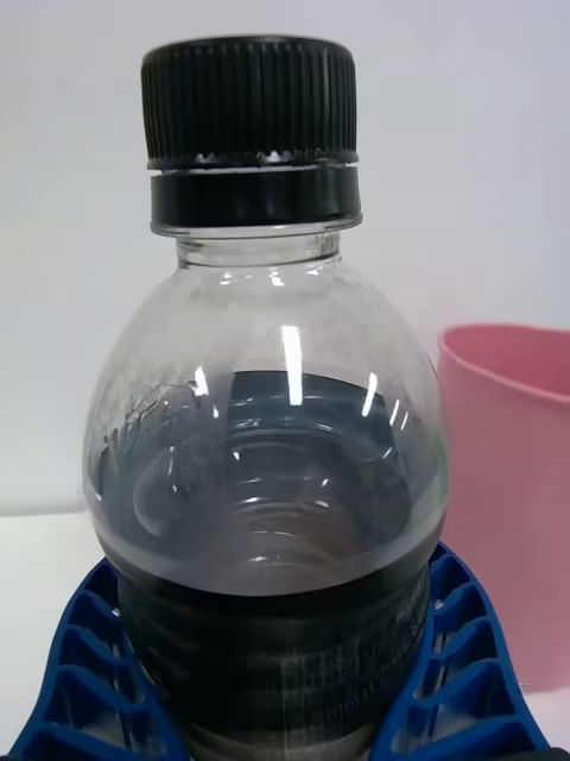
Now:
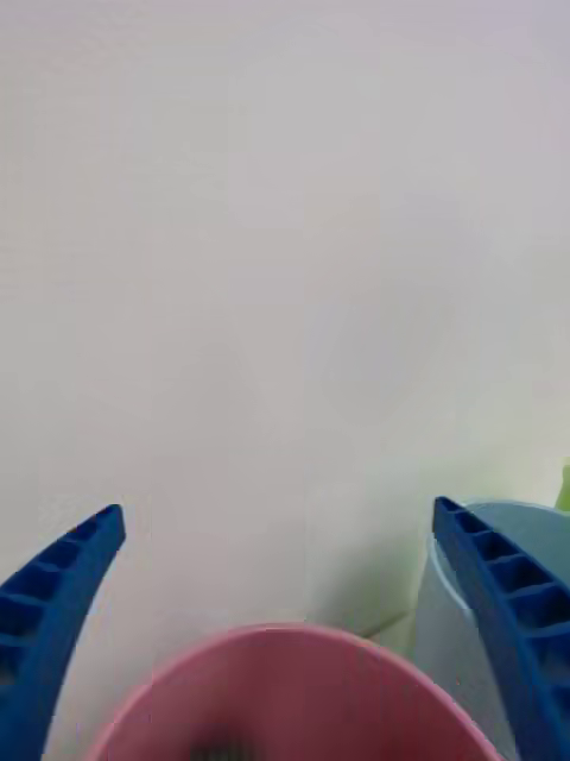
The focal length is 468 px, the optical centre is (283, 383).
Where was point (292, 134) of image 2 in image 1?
out of view
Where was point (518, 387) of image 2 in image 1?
out of view
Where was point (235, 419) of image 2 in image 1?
[512, 230]
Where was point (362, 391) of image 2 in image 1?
out of view
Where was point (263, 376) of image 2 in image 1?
[535, 202]
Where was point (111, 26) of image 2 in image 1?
out of view
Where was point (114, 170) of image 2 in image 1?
[473, 59]
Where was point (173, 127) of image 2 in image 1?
[509, 31]
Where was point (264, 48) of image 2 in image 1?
out of view
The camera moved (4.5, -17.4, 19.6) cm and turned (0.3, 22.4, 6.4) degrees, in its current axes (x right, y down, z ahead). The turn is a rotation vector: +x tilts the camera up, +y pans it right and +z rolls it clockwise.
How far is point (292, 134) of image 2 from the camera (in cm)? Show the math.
Match in image 1: out of view, so can't triangulate
Depth ≈ 24.7 cm
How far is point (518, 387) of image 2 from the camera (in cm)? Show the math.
Match in image 1: out of view, so can't triangulate
Depth ≈ 42.9 cm
